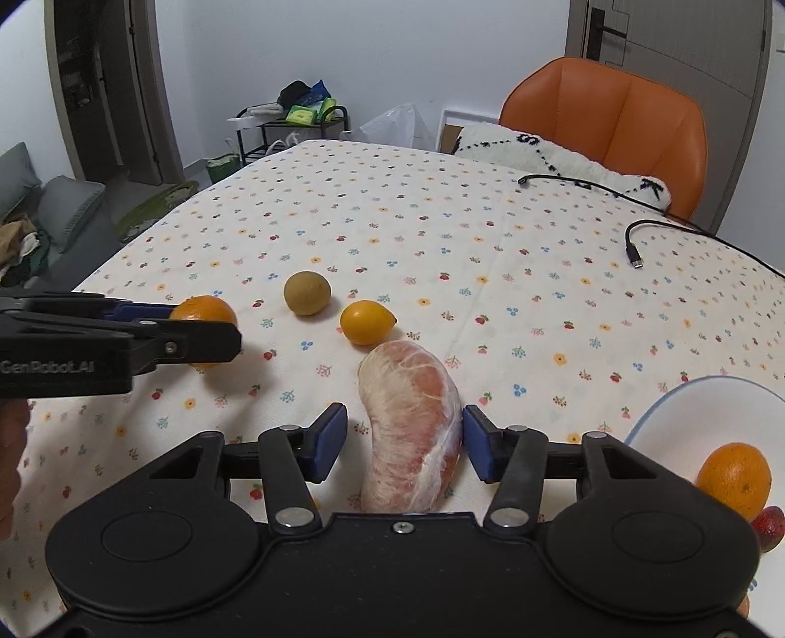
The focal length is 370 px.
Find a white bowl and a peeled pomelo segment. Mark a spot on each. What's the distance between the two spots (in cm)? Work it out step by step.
White bowl: pixel (687, 407), depth ≈ 13.1 cm
Peeled pomelo segment: pixel (412, 426), depth ≈ 12.4 cm
Offset across the image ≈ 12.9 cm
Depth offset = 13.1 - 12.4 = 0.7 cm
Total distance = √(offset across the image² + depth offset²) = √(12.9² + 0.7²) = 12.9 cm
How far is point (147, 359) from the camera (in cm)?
10.9
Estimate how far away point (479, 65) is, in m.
1.25
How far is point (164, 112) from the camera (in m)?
1.83
